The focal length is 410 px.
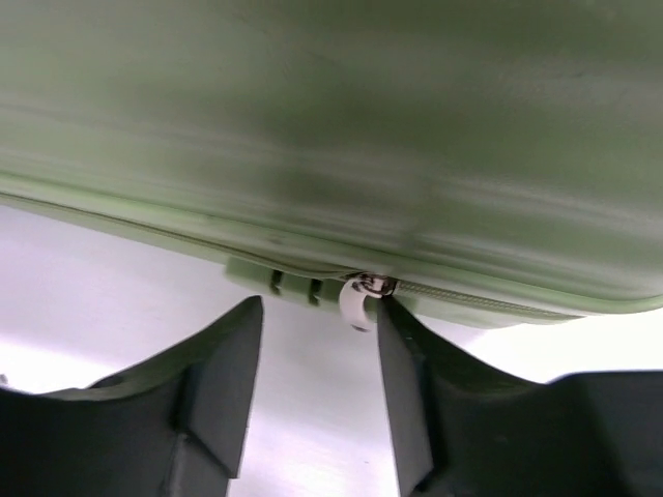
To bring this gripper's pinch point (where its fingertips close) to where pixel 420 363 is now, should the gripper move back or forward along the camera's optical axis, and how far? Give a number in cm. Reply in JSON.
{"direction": "back", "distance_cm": 6.7}

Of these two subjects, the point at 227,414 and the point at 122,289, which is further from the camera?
the point at 122,289

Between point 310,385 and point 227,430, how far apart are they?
148 mm

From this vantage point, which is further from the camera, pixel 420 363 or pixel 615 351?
pixel 615 351

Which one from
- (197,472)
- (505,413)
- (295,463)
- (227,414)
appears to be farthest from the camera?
(295,463)

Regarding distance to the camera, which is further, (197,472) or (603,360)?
(603,360)

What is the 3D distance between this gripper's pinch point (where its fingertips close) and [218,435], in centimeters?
6.8

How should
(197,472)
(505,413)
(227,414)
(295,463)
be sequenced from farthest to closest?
(295,463) → (227,414) → (197,472) → (505,413)

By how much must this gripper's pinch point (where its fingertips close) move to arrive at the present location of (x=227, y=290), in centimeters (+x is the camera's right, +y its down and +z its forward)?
(-6.7, 1.0, 11.4)

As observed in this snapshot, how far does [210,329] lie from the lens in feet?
0.346

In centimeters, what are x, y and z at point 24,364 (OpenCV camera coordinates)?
(-20.2, 7.7, 25.4)

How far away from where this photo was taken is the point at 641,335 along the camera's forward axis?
241mm

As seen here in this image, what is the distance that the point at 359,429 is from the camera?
231mm

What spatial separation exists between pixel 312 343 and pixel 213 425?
16.4 cm

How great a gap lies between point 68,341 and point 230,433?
0.711ft

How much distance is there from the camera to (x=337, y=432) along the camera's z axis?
231 mm

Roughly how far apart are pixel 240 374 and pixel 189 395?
0.039 metres

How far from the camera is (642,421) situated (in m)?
0.029

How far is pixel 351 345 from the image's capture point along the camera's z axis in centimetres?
24.6

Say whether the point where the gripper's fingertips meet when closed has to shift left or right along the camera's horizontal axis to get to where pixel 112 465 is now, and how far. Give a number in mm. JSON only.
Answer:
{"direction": "left", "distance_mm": 25}

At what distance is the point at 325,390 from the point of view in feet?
0.782

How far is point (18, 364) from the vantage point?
0.254 metres

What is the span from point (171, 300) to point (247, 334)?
16.6 cm

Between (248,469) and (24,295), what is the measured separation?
0.193 metres

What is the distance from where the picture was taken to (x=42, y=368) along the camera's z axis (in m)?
0.252

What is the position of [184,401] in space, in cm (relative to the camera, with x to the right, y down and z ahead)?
(-2.7, 2.8, 7.1)

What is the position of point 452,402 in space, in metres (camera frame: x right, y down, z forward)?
(0.016, 0.022, 0.056)
